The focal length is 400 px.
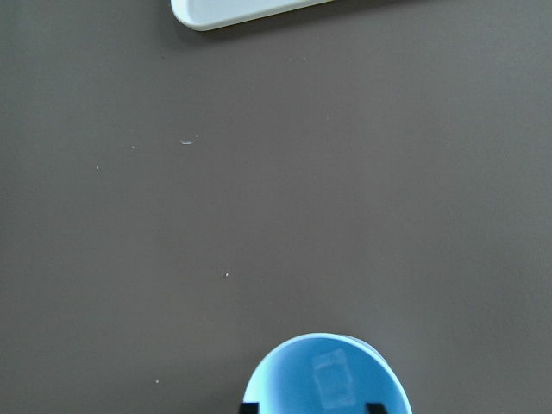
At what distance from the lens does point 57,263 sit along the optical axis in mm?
340

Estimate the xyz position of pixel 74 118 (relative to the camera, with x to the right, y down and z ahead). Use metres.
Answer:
(-0.187, -0.080, 0.367)

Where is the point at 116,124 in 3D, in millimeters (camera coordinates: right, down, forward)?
(-142, -71, 351)

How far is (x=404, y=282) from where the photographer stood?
0.254 meters

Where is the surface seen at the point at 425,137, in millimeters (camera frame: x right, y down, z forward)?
(100, -46, 268)

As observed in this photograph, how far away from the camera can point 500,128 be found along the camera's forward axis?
255 millimetres

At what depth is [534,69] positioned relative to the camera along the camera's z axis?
0.256 metres

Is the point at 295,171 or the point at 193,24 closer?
the point at 295,171

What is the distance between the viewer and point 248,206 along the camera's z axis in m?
0.297

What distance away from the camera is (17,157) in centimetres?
37.9

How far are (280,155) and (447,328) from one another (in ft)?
0.526

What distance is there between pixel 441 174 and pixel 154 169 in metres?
0.219

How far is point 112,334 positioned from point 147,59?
23.5 cm

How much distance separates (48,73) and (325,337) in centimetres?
37.0

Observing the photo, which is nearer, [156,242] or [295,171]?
[295,171]

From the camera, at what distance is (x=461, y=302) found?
0.242 meters

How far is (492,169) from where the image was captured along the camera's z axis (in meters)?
0.252

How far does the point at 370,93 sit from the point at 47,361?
1.082 feet

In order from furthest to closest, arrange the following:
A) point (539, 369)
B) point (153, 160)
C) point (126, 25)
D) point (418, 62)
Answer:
point (126, 25) → point (153, 160) → point (418, 62) → point (539, 369)

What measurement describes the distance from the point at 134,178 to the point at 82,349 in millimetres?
143

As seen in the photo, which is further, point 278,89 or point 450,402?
point 278,89

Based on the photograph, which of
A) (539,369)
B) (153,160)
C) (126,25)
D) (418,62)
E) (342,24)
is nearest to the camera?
(539,369)

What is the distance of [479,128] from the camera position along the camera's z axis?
0.259m
